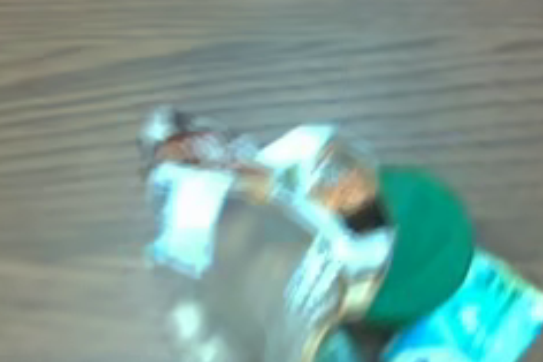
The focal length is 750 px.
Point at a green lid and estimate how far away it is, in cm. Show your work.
Position in the image: (424, 275)
Edge pixels: (415, 318), (430, 176)
Size in pixels = √((430 − 415)² + (318 − 176)²) = 143 px
Physical size ≈ 5.9 cm
Depth = focal length × physical size / size in pixels = 750 × 5.9 / 143 = 30.9 cm
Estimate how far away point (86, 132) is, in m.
0.414
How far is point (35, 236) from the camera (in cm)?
41.5
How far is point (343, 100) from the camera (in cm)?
39.5
